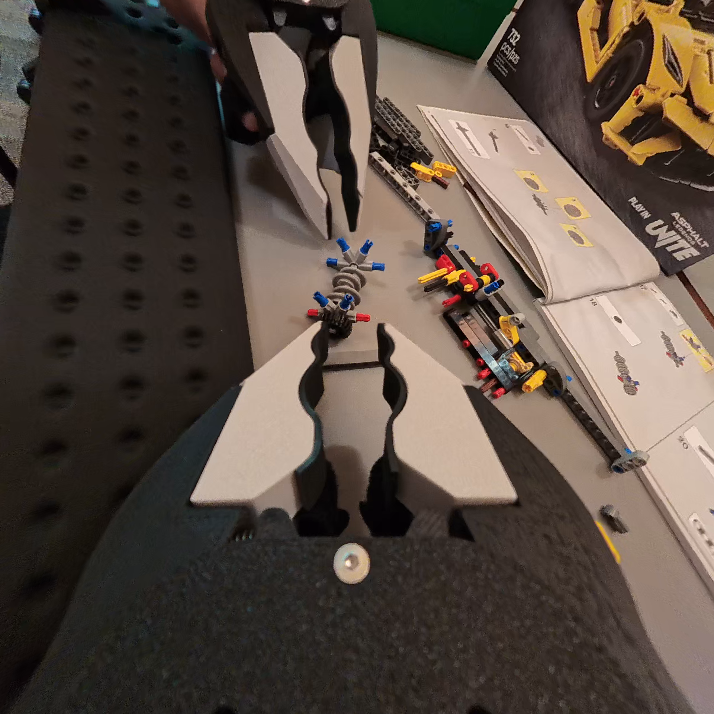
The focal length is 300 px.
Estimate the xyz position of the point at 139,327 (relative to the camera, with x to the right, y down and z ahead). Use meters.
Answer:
(-0.099, -0.014, 0.136)

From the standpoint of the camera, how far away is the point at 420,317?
216 mm

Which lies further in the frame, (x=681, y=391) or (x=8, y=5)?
(x=8, y=5)

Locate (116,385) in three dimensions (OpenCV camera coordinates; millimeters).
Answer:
(-100, 12, 124)

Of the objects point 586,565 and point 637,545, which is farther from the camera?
point 637,545

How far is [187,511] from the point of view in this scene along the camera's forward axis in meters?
0.061

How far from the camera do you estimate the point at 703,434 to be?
0.254 m

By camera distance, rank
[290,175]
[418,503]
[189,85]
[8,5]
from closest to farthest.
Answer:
[418,503], [290,175], [189,85], [8,5]

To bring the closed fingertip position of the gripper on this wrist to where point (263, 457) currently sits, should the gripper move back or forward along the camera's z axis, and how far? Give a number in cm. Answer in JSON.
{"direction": "back", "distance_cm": 8.0}

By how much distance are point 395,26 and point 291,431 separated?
0.524 m

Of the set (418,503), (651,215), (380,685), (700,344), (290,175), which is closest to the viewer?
(380,685)

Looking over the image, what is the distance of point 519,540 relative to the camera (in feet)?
0.184

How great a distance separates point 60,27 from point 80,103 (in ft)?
0.233

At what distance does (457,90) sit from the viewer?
37.6 cm

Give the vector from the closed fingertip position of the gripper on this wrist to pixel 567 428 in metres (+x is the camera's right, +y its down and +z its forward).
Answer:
(0.154, 0.067, 0.065)

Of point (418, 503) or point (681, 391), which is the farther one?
point (681, 391)

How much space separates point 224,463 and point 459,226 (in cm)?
27.6

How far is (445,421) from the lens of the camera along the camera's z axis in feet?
0.268

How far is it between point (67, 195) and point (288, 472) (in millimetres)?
185

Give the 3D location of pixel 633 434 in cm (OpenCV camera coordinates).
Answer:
(21.2, 6.0, 22.9)

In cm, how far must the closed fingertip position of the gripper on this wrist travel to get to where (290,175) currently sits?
10.5

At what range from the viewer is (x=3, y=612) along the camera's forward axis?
9.2 centimetres

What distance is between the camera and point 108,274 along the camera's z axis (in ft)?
0.460

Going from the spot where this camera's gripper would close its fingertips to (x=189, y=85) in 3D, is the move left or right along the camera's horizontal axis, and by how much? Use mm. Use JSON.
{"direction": "left", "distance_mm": 114}

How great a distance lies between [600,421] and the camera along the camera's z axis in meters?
0.219

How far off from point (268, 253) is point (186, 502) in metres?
0.169

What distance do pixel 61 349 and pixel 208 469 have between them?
10.7 centimetres
